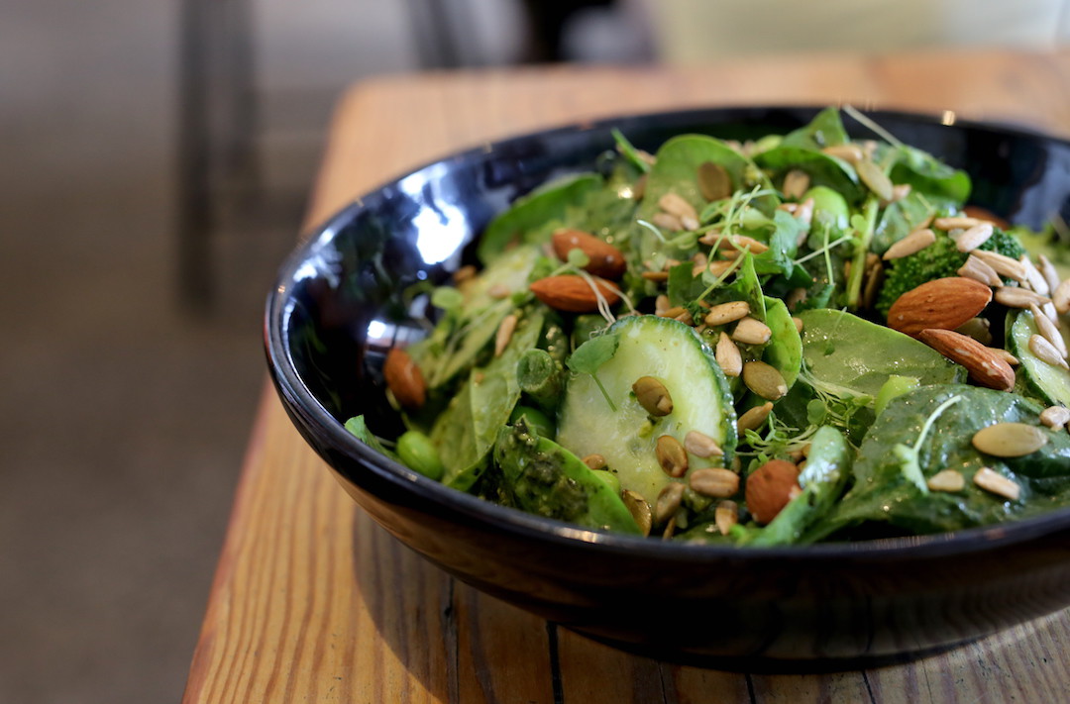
Hey, how wide's the almond @ (938, 305) in cm? A rough figure will do. Digits only.
1
narrower than 8 centimeters, the sliced cucumber with seeds @ (630, 419)? Return a boolean.
true
How long is the almond @ (938, 305) from one end to the other in cm? A rough figure will do. Digits only.
2
Judging from the image, how far is the sliced cucumber with seeds @ (630, 419) from the pumpkin seed @ (1009, 440) in cm? A rough figure will do. Digits only.
8
